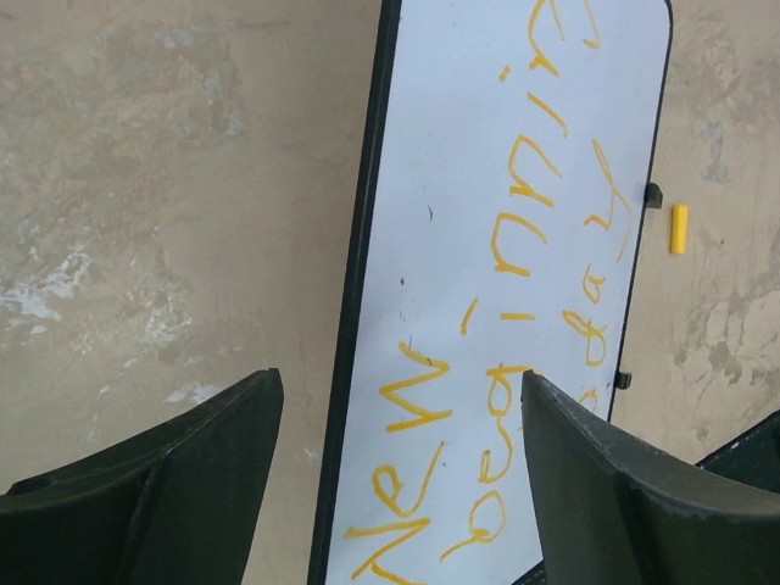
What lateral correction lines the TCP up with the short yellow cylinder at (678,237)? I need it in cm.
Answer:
My estimate is 22.7 centimeters right.
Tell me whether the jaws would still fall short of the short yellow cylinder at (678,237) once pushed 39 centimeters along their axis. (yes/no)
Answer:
no
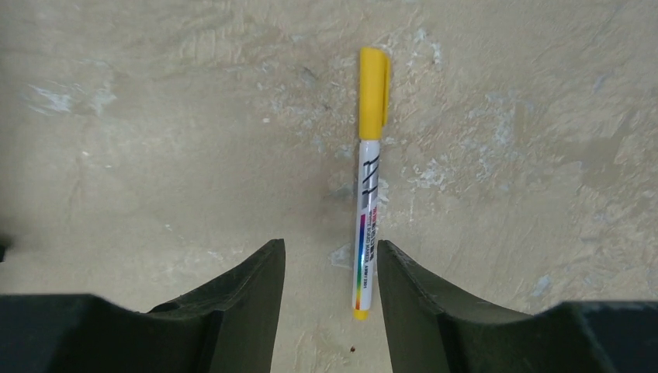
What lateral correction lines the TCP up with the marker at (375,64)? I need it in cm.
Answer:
My estimate is 2.0 centimeters right.
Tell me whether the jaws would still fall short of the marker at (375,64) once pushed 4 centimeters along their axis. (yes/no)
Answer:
yes
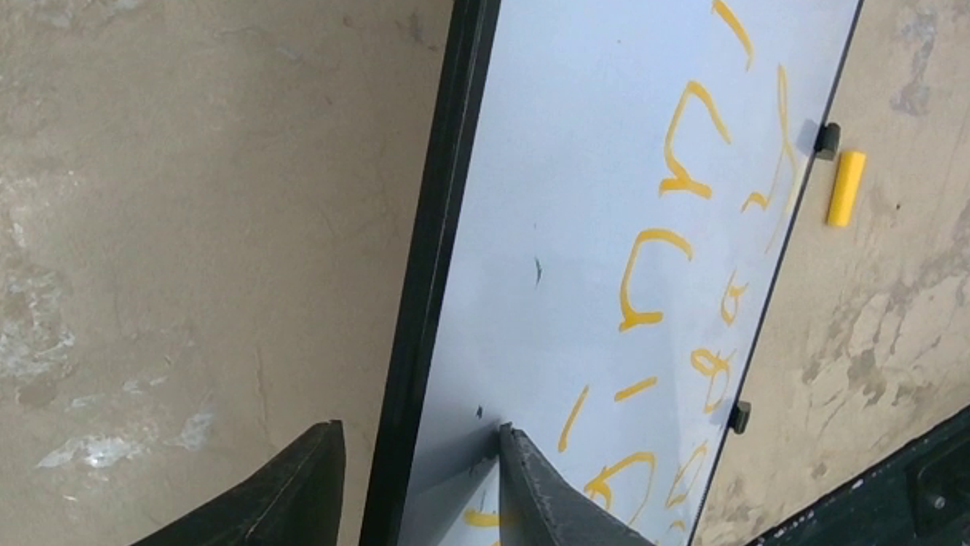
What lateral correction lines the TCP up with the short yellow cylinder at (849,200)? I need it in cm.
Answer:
My estimate is 23.2 centimeters right.
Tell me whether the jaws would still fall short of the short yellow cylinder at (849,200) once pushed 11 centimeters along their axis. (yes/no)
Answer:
yes
